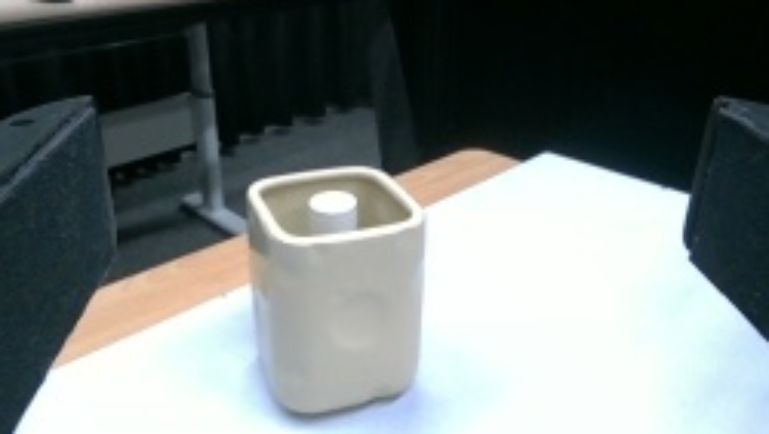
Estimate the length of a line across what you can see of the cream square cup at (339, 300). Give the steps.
Real size ≈ 12.9 cm
Endpoints: (332, 171), (345, 407)
Size in pixels = √((345 − 332)² + (407 − 171)²) = 236 px
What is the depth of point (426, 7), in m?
1.570
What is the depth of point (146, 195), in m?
2.174
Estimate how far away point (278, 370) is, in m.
0.342
